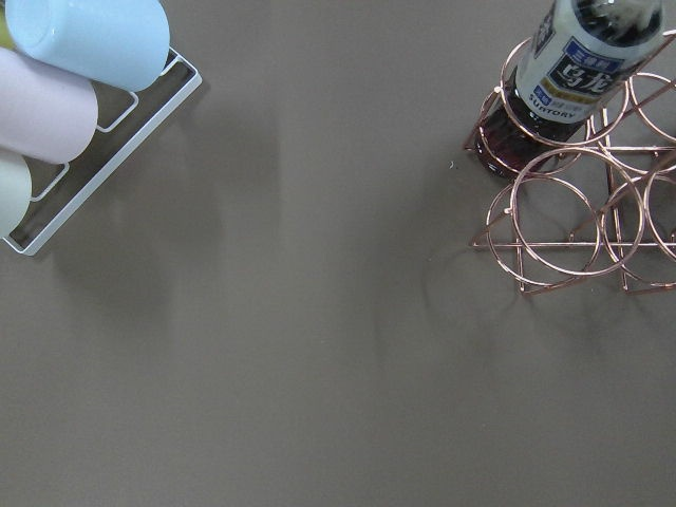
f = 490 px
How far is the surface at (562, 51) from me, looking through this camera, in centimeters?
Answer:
Roughly 28.5 cm.
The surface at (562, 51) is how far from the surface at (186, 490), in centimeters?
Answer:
Roughly 41.8 cm.
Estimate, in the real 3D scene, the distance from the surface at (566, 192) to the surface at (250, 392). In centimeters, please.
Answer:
Roughly 32.7 cm.
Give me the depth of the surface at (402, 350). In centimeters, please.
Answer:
Roughly 41.8 cm.
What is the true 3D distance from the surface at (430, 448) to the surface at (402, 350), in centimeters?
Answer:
Roughly 8.2 cm.
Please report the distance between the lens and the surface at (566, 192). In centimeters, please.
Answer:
Roughly 43.9 cm.
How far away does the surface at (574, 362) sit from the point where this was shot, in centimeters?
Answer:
Roughly 41.3 cm.
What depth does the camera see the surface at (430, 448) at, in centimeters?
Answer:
Roughly 40.3 cm.
